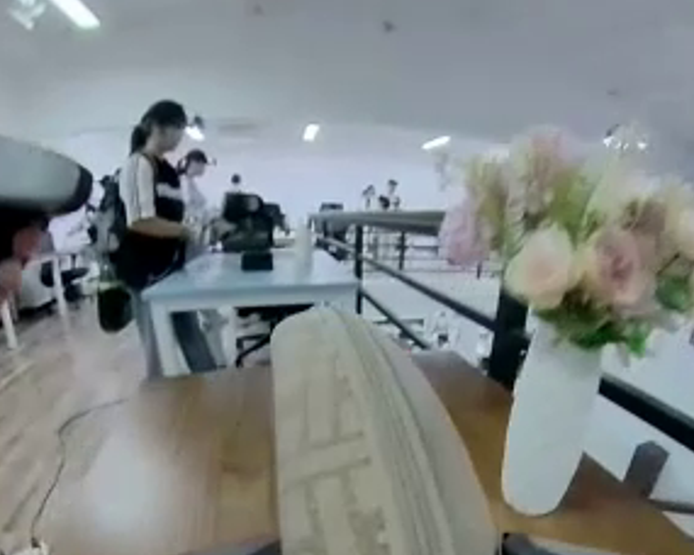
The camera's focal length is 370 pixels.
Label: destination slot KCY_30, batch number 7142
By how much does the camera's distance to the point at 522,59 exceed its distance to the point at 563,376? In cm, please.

346.8 cm.

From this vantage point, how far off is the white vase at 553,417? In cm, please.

25.6 cm.

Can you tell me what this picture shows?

It shows a bright indoor space with a beige zippered item and a vase of flowers on a wooden table, and people standing in the background.

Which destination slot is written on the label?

Slot KCY_30

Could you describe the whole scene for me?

A wooden table in the foreground holds a beige zippered item and a white vase of pink and cream flowers. Behind it, a person with a dark ponytail stands at a light-colored table, with more people farther back. The room has a wood-look floor, white walls, ceiling lights and a dark railing along the right side.

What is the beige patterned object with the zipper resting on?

It is resting on a brown wooden table.

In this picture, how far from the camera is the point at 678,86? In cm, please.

316.7 cm.

